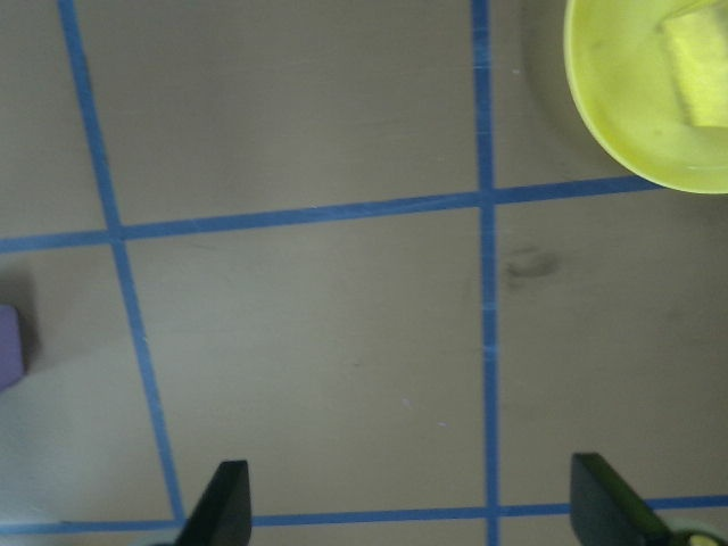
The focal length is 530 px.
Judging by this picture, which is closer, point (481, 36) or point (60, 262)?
point (481, 36)

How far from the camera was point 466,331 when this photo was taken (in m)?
0.35

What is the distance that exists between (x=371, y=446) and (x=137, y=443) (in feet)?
0.58

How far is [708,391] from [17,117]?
0.49m

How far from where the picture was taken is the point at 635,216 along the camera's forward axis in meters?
0.32

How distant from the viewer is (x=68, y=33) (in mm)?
313

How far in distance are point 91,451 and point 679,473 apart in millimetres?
437

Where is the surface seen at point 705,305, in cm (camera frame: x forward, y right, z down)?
(33.8, 21.8, 2.1)

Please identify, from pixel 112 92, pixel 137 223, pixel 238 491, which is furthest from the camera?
pixel 137 223

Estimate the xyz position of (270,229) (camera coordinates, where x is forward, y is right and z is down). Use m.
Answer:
(0.341, -0.064, -0.028)

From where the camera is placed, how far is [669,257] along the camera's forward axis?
330 millimetres

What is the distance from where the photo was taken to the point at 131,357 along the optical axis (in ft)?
1.23

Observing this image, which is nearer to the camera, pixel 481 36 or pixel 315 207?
pixel 481 36

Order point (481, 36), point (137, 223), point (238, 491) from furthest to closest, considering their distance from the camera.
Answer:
point (137, 223) > point (481, 36) > point (238, 491)

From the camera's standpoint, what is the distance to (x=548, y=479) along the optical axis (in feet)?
1.26

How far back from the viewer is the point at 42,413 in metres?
0.39

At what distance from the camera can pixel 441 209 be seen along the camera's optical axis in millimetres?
330

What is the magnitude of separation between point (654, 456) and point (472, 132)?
26.5 centimetres

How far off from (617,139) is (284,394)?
271 millimetres

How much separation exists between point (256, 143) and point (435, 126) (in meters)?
0.11

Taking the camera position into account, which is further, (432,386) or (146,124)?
(432,386)

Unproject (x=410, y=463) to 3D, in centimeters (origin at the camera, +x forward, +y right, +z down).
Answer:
(38.7, 3.1, 14.1)

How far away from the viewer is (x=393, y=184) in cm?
32.8
